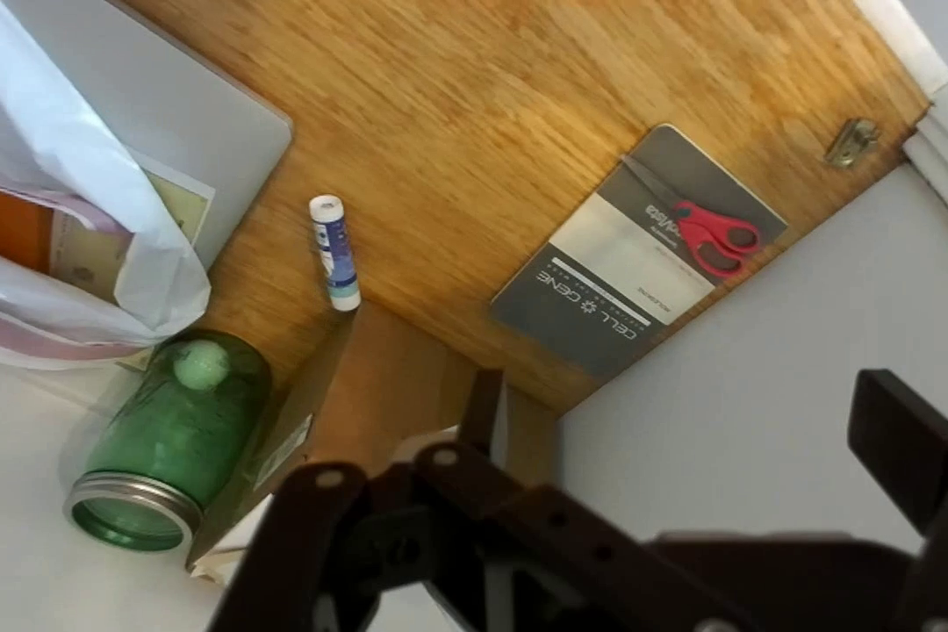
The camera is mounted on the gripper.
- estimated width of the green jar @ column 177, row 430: 9.4 centimeters.
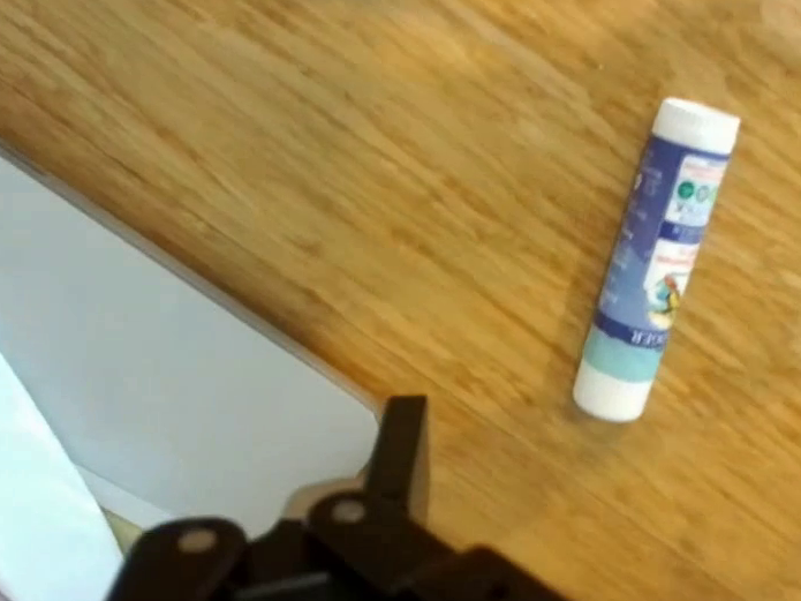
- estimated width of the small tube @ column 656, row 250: 2.4 centimeters.
